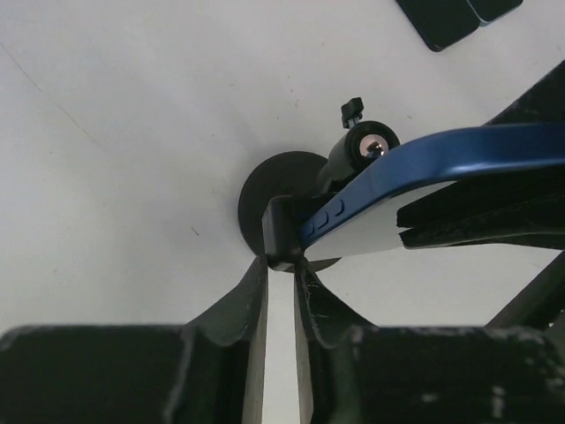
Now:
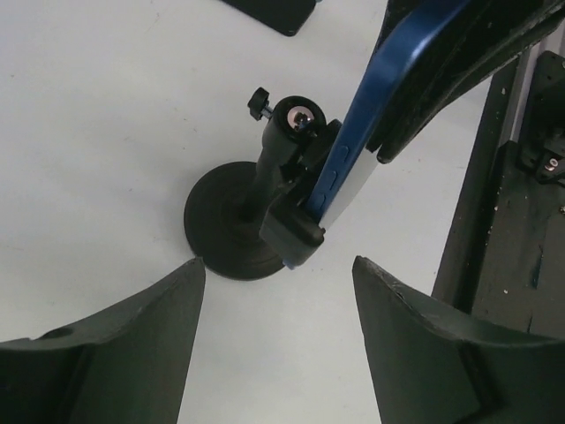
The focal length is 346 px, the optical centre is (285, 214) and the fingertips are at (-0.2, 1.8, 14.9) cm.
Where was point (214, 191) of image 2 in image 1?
[283, 173]
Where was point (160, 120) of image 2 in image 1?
[269, 80]
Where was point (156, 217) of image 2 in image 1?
[223, 171]
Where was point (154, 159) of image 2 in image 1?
[246, 115]
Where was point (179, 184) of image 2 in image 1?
[257, 150]
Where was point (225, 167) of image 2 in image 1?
[304, 155]
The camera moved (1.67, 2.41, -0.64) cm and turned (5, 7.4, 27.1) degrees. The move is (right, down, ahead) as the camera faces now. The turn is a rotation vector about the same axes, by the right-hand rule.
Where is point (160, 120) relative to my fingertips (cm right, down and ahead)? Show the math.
Same point in image 1: (269, 80)
Lens distortion: small
With the camera's turn undone = (269, 80) rotated by (-5, -7.4, -27.1) degrees = (174, 142)
Shift in y = 142 - 120 = 22 px
Pixels from centre = 142 - 214 = -72 px
Depth = (focal length × move down - pixels from centre × move ahead) / shift = (346 × 2.41 - (-72) × (-0.64)) / 22 = (833.86 - 46.08) / 22 = 787.78 / 22 = 35.8 cm
Right of the camera ≈ -13.1 cm
Down from the camera ≈ -9.8 cm
From the fingertips = (right, down, depth) - fingertips = (-13.1, -9.8, 35.8) - (-0.2, 1.8, 14.9) = (-12.9, -11.6, 20.9) cm
Would the fingertips close on that exact spot? no
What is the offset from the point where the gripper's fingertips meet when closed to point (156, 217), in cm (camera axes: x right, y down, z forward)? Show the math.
Same point in image 1: (223, 171)
Lens distortion: small
With the camera's turn undone = (223, 171) rotated by (-5, -7.4, -27.1) degrees = (171, 244)
Shift in y = 244 - 217 = 27 px
Pixels from centre = 244 - 214 = 30 px
Depth = (focal length × move down - pixels from centre × move ahead) / shift = (346 × 2.41 - 30 × (-0.64)) / 27 = (833.86 - (-19.2)) / 27 = 853.06 / 27 = 31.6 cm
Right of the camera = (x - centre x) × depth / focal length = (156 - 285) × 31.6 / 346 = -11.8 cm
Down from the camera = (y - centre y) × depth / focal length = (217 - 214) × 31.6 / 346 = 0.3 cm
From the fingertips = (right, down, depth) - fingertips = (-11.8, 0.3, 31.6) - (-0.2, 1.8, 14.9) = (-11.6, -1.5, 16.7) cm
Would the fingertips close on that exact spot? no
